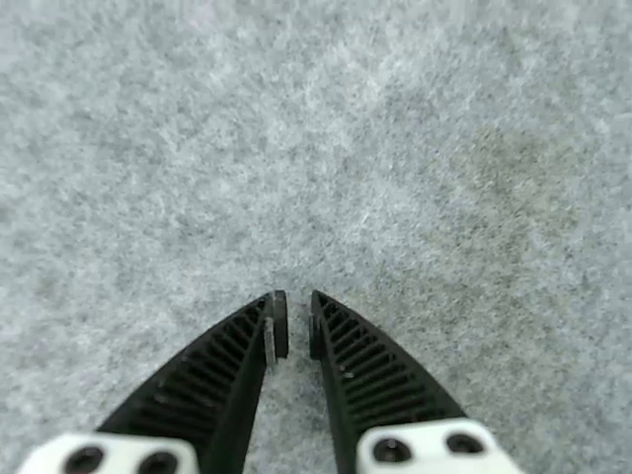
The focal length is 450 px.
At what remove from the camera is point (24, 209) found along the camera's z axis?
0.384ft

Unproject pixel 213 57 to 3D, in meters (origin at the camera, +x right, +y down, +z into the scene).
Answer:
(-0.024, -0.045, 0.118)

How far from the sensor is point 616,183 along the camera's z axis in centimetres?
14.2

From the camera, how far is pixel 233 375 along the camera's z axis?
0.094 m

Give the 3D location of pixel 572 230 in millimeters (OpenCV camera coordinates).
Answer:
(84, 0, 142)

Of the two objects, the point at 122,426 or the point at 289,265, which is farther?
the point at 289,265

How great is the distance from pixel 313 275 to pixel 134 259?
0.162ft

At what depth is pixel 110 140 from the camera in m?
0.117

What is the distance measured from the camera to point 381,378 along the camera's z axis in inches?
3.57

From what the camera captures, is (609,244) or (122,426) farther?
(609,244)

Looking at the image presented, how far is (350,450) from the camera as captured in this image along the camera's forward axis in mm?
75

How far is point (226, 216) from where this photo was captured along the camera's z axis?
0.124 m

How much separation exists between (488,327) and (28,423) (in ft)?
0.453

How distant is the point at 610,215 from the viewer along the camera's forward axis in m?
0.143

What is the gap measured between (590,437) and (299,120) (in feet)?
0.473

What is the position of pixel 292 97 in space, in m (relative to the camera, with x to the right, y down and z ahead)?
(-0.003, -0.036, 0.122)

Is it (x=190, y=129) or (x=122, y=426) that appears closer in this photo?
(x=122, y=426)

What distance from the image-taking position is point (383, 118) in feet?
0.416

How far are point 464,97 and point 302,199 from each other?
55 mm

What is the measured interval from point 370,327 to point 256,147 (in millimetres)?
56

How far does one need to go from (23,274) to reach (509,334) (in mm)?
143
